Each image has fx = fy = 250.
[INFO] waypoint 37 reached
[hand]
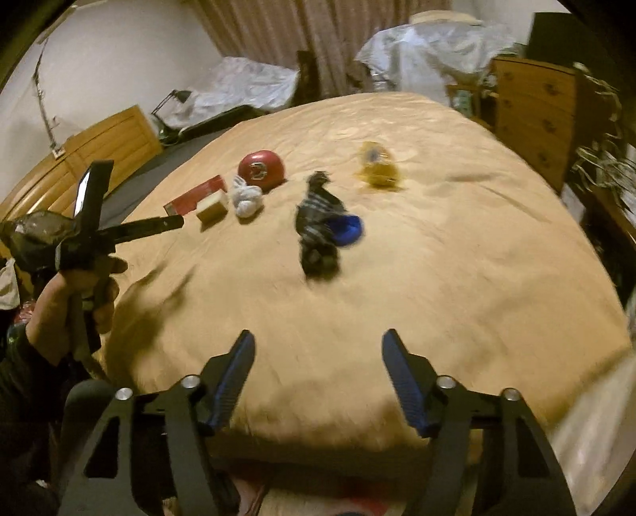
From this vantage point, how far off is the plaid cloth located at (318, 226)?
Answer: 0.24m
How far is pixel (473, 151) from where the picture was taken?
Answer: 0.35m
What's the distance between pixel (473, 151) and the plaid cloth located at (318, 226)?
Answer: 0.36m
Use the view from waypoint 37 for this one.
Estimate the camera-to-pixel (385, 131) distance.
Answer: 0.51m
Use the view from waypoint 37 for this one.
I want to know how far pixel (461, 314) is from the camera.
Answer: 0.16m
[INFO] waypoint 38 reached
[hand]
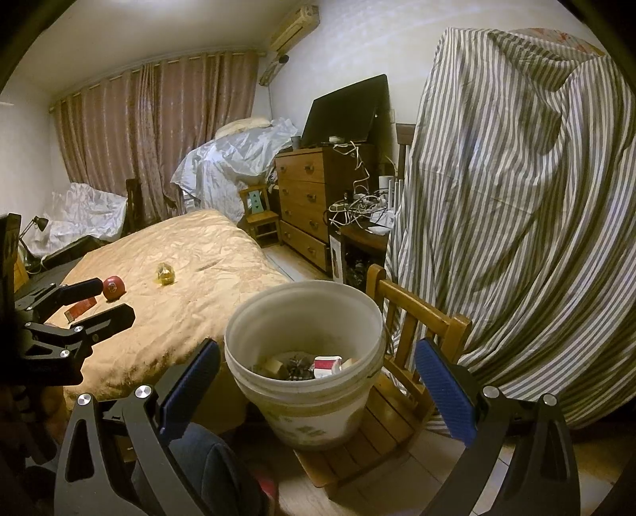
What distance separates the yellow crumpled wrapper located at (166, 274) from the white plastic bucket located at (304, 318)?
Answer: 0.43m
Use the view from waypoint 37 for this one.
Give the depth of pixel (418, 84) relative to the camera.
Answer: 1.28m
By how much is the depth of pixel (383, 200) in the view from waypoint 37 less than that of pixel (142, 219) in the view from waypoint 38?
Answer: 1.93m
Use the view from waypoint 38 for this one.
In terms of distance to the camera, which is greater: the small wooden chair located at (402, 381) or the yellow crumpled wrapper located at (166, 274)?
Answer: the yellow crumpled wrapper
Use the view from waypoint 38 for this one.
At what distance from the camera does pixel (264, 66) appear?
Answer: 2.30m
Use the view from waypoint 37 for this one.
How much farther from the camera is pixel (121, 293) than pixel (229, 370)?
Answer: 0.22m
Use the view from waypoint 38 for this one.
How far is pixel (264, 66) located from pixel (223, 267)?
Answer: 3.17m
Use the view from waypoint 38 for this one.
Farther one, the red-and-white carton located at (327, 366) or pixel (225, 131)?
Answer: pixel (225, 131)
